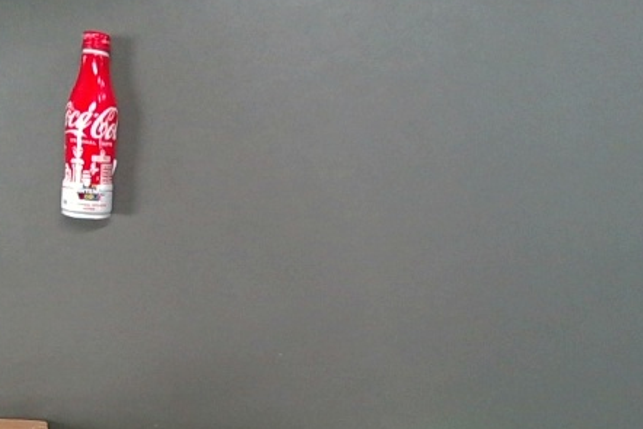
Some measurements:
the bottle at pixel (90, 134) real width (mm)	51
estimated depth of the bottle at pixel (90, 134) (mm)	574
